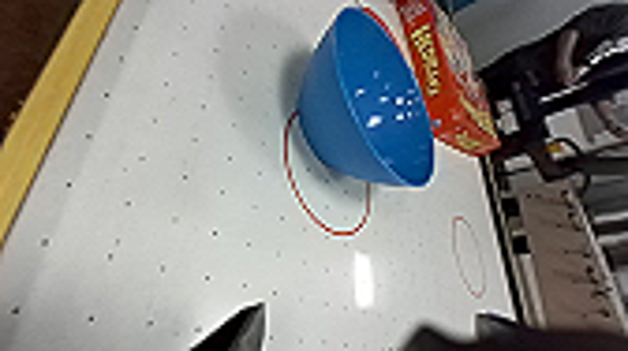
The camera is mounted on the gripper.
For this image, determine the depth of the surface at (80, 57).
155 millimeters
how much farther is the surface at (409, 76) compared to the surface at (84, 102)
176 millimeters
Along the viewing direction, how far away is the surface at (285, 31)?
320 millimeters
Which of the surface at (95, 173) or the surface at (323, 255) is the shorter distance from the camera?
the surface at (95, 173)
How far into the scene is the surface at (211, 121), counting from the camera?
221 millimeters
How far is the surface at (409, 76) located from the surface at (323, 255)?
200 millimeters
